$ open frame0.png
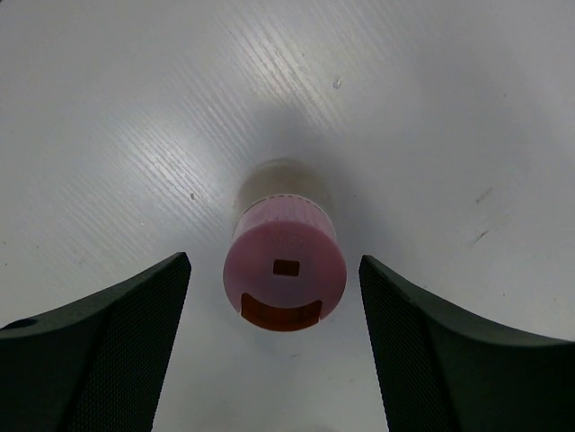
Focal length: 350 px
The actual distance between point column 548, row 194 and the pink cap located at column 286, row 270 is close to 8.0 inches.
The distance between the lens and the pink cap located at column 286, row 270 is 5.0 inches.
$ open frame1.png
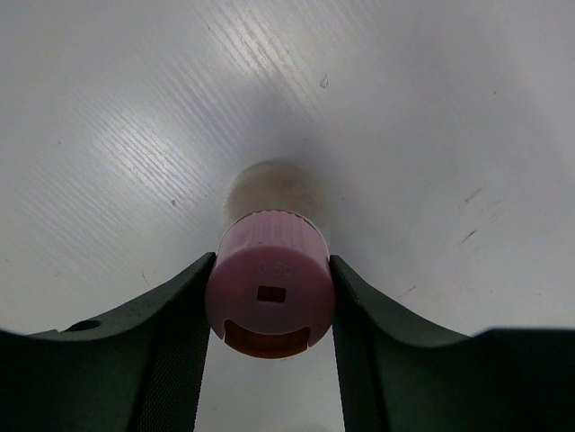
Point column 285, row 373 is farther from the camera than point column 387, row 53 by 2.6 inches.
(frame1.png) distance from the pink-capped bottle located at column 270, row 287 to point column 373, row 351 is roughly 2.9 inches
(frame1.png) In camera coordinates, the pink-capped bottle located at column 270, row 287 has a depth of 4.5 inches.
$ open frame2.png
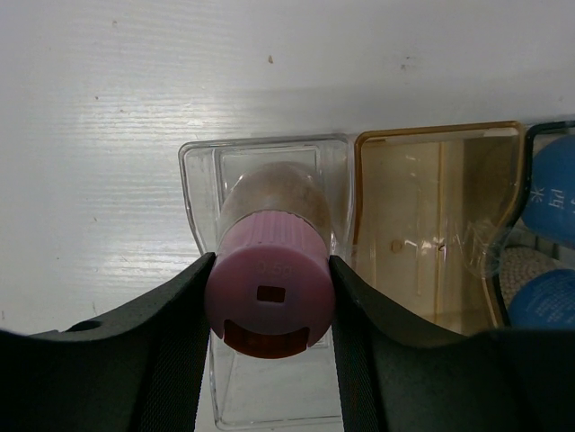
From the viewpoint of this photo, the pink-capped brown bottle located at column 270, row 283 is 4.5 inches away.
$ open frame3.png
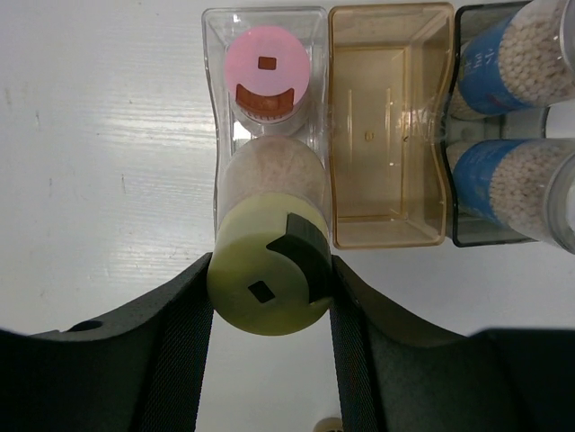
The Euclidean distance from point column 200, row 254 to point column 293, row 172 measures 7.5 inches.
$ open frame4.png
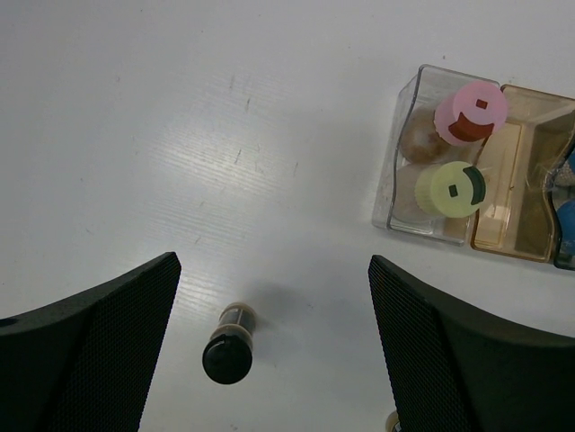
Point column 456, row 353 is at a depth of 2.8 inches.
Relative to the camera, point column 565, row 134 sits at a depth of 13.4 inches.
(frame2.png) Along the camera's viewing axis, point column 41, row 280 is 9.4 inches out.
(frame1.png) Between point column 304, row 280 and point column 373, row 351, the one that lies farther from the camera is point column 304, row 280.
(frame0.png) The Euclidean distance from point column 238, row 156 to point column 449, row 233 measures 5.9 inches.
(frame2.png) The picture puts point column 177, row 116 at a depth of 8.4 inches.
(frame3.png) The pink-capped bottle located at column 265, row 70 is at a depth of 7.3 inches.
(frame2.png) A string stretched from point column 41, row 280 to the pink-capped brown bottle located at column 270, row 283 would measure 8.0 inches.
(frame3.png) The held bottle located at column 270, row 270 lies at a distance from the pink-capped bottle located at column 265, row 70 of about 4.6 inches.
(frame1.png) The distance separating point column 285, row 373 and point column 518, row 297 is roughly 7.1 inches.
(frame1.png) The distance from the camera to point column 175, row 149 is 8.0 inches.
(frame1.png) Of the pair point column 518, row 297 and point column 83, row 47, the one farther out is point column 518, row 297.
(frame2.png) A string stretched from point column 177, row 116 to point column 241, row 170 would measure 2.0 inches.
